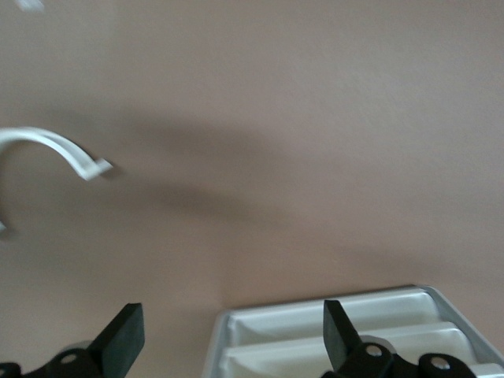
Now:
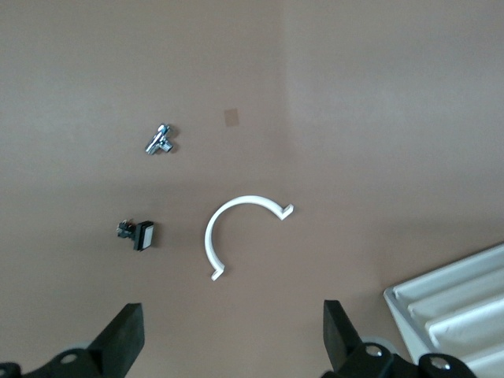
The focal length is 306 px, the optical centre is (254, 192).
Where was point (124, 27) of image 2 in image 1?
out of view
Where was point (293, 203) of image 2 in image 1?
[110, 159]
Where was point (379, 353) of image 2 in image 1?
on the gripper
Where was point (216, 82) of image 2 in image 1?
out of view
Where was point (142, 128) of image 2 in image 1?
out of view
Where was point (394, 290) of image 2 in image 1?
[233, 315]
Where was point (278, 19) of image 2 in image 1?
out of view
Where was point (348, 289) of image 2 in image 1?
[176, 297]
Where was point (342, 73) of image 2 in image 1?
out of view
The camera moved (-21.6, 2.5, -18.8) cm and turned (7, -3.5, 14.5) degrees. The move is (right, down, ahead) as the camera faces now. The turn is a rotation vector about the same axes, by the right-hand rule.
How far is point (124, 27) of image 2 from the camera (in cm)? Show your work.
In image 1: out of view, so can't triangulate
Estimated depth ~ 52.4 cm
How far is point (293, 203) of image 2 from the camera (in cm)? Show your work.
In image 1: (110, 159)
Lens distortion: small
With the camera's turn undone = (110, 159) rotated by (-7, 3.5, -14.5) degrees = (133, 230)
Shift in x = 133 - 293 = -160 px
Pixels from centre = 133 - 254 = -121 px
Depth = (focal length * move right - pixels from centre * move ahead) / shift = (306 * (-21.6) - (-121) * (-18.8)) / (-160) = (-6609.6 - 2274.8) / (-160) = -8884.4 / (-160) = 55.5 cm
